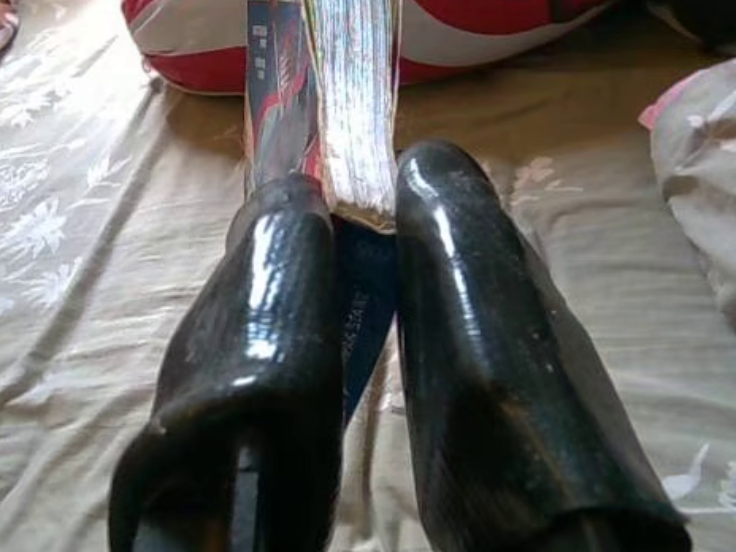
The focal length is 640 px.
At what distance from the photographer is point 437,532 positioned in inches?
3.31

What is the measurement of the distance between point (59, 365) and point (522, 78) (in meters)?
0.57

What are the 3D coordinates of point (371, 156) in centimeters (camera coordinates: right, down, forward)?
(0.0, -1.8, 9.5)

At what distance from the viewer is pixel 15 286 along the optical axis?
0.62 m

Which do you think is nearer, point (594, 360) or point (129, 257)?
point (594, 360)

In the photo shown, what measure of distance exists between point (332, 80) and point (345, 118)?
0.01 meters

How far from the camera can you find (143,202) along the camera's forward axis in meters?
0.69

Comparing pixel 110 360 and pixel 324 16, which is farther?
pixel 110 360

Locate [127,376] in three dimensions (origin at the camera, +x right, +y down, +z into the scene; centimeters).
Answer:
(-20.0, 8.3, 51.9)

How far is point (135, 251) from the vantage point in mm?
630

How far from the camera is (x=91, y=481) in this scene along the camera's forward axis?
460 millimetres

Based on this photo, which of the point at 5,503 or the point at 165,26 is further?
the point at 165,26

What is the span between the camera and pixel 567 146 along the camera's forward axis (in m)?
0.64

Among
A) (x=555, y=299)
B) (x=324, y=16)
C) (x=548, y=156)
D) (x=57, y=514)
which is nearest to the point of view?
(x=555, y=299)

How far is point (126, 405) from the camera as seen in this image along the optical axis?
19.64 inches

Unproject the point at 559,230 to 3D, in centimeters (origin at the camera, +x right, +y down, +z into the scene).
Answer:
(17.0, -4.1, 57.4)

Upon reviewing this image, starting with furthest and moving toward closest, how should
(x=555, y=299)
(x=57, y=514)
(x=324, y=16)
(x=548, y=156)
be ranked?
(x=548, y=156), (x=57, y=514), (x=324, y=16), (x=555, y=299)

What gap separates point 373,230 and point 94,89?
36.11 inches

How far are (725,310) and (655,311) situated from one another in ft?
0.15

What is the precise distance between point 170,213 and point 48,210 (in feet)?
0.52

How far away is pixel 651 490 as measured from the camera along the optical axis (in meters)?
0.07

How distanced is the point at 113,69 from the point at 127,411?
616 millimetres

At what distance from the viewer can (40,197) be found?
72.0 centimetres
